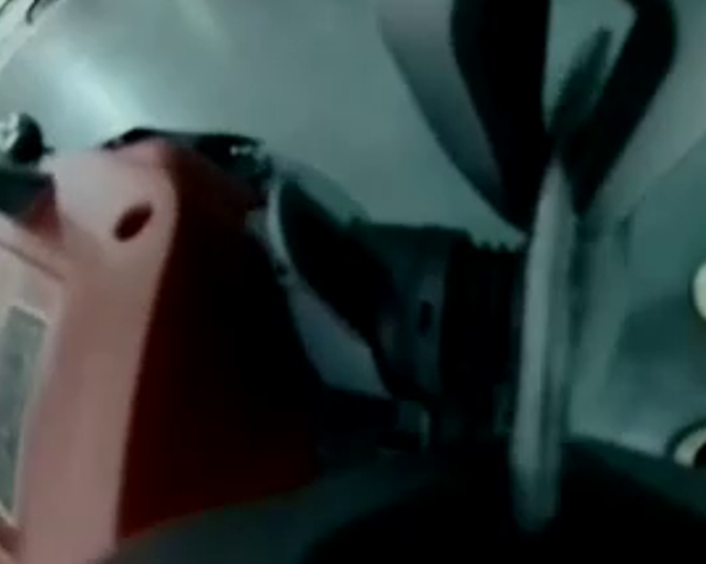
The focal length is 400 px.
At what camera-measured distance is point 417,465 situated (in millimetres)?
84

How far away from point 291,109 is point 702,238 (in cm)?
78.2

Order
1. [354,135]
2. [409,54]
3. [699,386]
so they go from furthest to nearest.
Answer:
[354,135] > [699,386] > [409,54]

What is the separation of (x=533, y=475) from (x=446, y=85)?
0.10m

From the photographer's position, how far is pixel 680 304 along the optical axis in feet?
1.21

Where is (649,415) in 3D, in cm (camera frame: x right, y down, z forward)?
(31.4, 16.3, 35.0)

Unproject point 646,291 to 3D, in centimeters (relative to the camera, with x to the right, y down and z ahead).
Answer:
(34.9, 1.8, 39.2)

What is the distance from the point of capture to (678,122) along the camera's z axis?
60 millimetres

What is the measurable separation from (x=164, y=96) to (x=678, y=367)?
4.197 ft

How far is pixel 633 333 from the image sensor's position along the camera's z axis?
385 millimetres

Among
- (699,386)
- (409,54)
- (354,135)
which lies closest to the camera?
(409,54)

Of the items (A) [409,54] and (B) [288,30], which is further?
(B) [288,30]

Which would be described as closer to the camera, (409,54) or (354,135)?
(409,54)

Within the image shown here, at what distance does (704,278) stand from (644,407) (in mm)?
175

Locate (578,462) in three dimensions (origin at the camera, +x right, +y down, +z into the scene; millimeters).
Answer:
(51, 46, 83)

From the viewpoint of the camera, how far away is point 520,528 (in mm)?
86

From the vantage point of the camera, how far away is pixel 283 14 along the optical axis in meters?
0.99

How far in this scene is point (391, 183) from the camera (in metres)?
0.63

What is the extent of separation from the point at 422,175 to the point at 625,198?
548 millimetres

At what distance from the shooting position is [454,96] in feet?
0.29

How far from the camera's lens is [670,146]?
0.214ft

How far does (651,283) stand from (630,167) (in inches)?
17.05

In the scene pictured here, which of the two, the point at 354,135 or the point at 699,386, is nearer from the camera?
the point at 699,386
